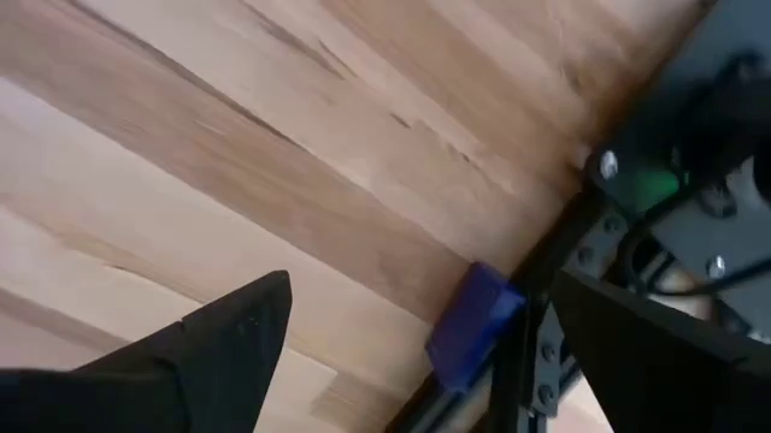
What's the spacing between the jaw tips and the small blue block? Answer: 10.2 centimetres.
